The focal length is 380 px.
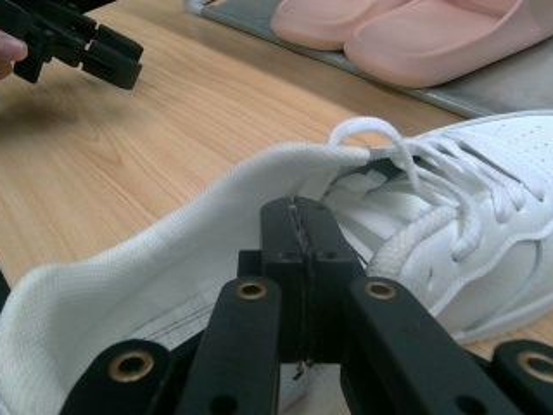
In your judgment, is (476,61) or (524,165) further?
(476,61)

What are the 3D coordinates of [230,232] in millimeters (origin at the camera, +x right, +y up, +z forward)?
(-15, -8, 122)

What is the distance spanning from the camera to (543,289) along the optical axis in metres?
0.147

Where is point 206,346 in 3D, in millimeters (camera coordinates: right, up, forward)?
(-11, -21, 57)

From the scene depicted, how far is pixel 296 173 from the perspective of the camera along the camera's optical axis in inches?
4.02

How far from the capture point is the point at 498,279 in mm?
132

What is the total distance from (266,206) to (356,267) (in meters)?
0.038

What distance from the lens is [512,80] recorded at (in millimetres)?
302

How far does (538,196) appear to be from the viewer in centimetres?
13.7

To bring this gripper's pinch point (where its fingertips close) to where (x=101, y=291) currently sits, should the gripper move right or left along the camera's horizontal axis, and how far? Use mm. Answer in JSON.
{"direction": "left", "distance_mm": 59}

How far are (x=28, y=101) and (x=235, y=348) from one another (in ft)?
1.240

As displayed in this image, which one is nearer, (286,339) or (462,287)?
(286,339)

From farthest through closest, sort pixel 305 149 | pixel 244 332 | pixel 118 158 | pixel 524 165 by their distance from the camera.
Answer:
pixel 118 158 > pixel 524 165 > pixel 305 149 > pixel 244 332

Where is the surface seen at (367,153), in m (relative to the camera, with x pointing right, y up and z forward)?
(0.027, 0.016, 0.115)

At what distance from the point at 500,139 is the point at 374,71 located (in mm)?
140

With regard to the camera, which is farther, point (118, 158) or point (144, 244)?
point (118, 158)

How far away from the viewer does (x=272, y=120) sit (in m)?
0.295

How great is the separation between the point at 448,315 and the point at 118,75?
0.905 feet

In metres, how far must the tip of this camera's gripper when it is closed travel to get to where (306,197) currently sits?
0.015

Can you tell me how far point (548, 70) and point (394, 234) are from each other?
11.06 inches

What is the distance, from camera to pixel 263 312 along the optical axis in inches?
2.60

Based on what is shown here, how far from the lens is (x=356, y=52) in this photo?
29.4cm

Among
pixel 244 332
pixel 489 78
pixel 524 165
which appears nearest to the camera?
pixel 244 332

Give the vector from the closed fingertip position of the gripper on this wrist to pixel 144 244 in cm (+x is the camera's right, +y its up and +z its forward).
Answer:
(-4.5, -0.5, 0.3)

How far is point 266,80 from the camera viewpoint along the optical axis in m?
0.331

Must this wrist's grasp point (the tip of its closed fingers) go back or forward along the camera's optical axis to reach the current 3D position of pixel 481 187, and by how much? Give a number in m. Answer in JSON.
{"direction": "forward", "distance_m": 0.022}

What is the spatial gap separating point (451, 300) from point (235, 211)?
79 millimetres
